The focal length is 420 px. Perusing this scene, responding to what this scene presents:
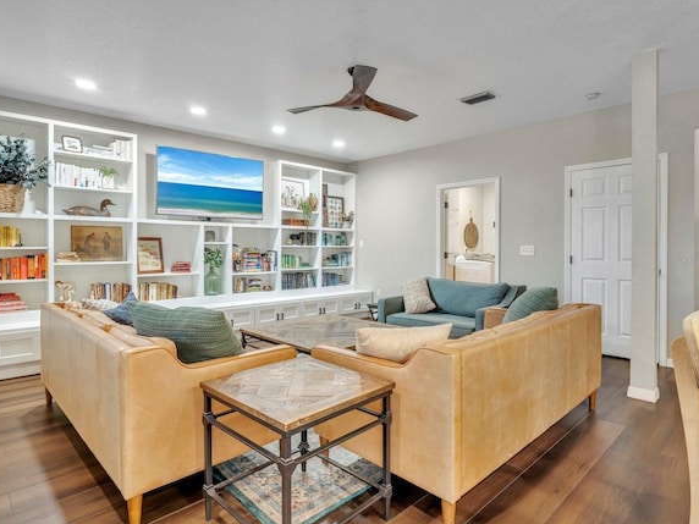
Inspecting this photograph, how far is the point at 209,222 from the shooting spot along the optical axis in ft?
16.9

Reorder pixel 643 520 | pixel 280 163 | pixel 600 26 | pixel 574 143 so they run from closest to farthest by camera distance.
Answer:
pixel 643 520 < pixel 600 26 < pixel 574 143 < pixel 280 163

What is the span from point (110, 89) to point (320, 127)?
2.22m

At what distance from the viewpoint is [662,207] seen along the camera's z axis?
4027 mm

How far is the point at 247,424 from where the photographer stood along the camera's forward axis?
6.64 feet

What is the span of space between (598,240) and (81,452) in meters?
4.91

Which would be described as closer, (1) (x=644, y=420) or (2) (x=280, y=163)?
(1) (x=644, y=420)

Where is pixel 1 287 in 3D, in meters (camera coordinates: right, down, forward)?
(-3.38, 0.25, 3.95)

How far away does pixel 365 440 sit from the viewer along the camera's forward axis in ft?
6.54

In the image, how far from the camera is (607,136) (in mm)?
4413

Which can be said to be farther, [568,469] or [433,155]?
[433,155]

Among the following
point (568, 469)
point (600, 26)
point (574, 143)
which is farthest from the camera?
point (574, 143)

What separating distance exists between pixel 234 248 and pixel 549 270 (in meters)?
3.94

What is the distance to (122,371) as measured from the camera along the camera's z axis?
1.65 metres

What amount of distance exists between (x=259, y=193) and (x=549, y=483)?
4753 mm

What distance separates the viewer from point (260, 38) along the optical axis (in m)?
2.89

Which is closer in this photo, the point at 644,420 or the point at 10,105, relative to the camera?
the point at 644,420

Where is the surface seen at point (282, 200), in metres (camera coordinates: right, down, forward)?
(-0.99, -0.90, 6.11)

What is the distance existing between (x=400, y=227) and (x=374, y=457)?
468 cm

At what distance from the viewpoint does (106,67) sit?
3291 millimetres

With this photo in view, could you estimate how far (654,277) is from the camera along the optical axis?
317 centimetres

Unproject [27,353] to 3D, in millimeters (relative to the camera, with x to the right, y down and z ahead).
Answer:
(-2906, 826, 3675)

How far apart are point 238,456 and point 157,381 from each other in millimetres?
718
